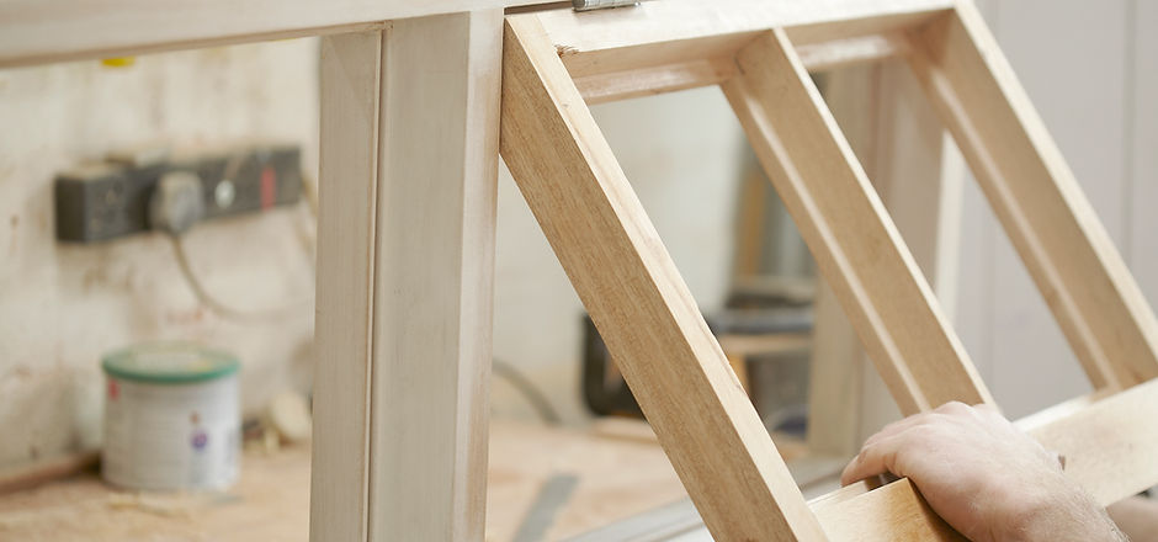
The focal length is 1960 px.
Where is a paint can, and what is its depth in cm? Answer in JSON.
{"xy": [170, 418], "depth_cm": 234.0}
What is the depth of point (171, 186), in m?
2.455
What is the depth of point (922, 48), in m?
2.019
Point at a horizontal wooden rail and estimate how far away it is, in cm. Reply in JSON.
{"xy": [727, 67], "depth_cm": 181.9}
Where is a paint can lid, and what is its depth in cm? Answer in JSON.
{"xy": [169, 364], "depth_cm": 236.4}
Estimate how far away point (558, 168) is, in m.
1.588
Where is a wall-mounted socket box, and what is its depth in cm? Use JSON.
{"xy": [142, 171], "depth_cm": 244.6}
